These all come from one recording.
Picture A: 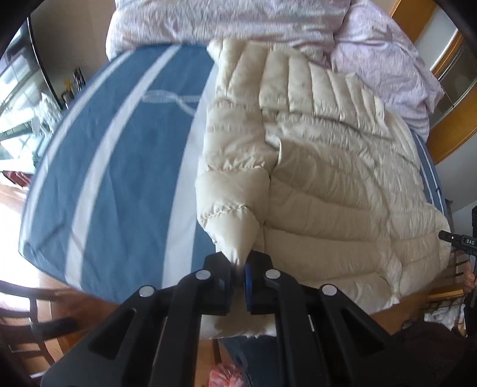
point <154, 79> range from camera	11.1 in
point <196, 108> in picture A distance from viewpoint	10.4 in
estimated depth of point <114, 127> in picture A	8.8 in
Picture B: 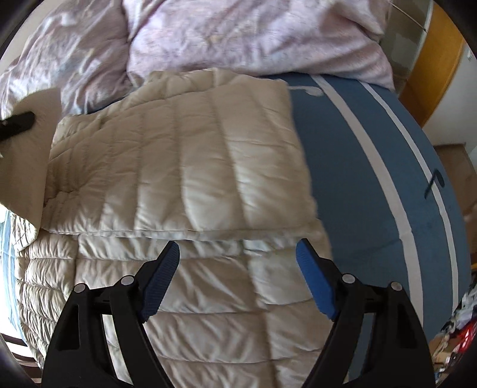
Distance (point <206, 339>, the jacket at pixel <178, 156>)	6.0 in
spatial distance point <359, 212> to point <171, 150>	7.8 in
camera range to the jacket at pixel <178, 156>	6.5 in
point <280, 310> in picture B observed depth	3.6 in
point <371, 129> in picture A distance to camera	10.0 in
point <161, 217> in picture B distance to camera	5.2 in
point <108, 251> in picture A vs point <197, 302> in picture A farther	point <108, 251> in picture A
